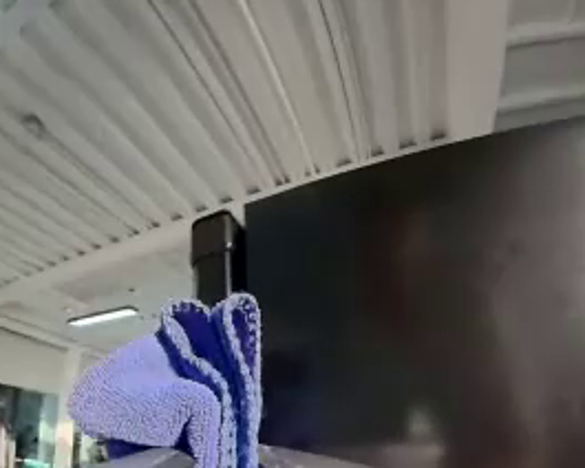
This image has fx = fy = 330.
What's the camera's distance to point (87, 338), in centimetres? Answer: 466.5 cm.
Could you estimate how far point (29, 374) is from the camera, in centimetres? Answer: 366.6 cm.
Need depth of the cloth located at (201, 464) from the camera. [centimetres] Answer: 7.4 cm.
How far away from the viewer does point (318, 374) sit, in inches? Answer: 4.6 in.
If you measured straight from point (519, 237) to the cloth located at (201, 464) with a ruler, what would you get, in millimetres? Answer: 139 mm.
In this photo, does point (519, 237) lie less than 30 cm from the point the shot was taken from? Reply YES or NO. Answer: YES.
